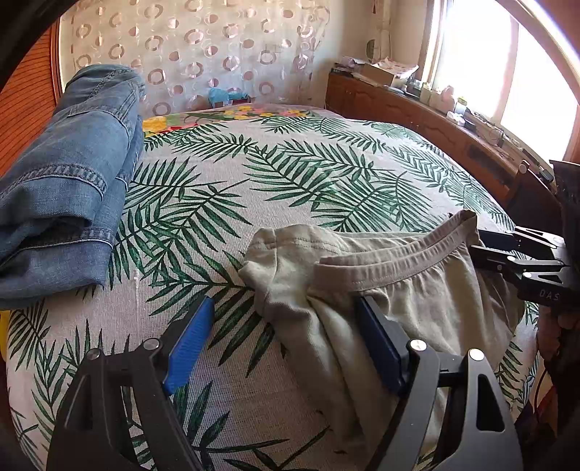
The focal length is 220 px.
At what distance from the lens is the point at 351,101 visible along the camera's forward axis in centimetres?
159.5

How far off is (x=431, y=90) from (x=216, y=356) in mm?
1974

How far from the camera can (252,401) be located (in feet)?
0.295

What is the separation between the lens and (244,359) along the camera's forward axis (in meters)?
0.104

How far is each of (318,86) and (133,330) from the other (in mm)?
2292

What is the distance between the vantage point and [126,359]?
0.201 ft

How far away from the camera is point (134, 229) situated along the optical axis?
0.152 m

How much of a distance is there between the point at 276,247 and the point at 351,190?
0.388 ft

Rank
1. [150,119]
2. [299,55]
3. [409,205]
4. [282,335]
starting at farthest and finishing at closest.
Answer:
1. [299,55]
2. [150,119]
3. [409,205]
4. [282,335]

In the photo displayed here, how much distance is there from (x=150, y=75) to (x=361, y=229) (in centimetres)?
199.8

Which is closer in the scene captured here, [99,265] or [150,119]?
[99,265]

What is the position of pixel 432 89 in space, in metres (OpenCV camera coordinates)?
(1.163, -1.215, 1.149)

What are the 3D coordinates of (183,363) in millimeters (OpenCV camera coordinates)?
(-40, 47, 73)

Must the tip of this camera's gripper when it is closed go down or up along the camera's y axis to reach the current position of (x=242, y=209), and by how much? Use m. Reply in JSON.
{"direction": "up", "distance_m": 0.062}

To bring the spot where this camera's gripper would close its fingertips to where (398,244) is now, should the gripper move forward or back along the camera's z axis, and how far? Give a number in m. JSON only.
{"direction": "forward", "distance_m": 0.024}

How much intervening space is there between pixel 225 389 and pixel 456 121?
158.2cm

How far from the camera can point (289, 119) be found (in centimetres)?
32.9

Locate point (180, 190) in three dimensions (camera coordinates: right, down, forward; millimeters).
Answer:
(-95, -49, 186)

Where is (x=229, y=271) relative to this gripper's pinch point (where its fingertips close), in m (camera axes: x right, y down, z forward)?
(-0.034, -0.018, 0.008)

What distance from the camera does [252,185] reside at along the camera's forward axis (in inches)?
7.80

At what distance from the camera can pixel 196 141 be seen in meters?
0.255

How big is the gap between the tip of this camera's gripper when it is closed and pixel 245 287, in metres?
0.025

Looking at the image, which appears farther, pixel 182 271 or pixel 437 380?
pixel 182 271

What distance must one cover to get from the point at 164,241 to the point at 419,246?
0.183m

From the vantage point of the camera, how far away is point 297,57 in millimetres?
1444

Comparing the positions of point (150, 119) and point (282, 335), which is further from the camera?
point (150, 119)

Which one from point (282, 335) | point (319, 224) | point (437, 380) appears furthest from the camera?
point (319, 224)
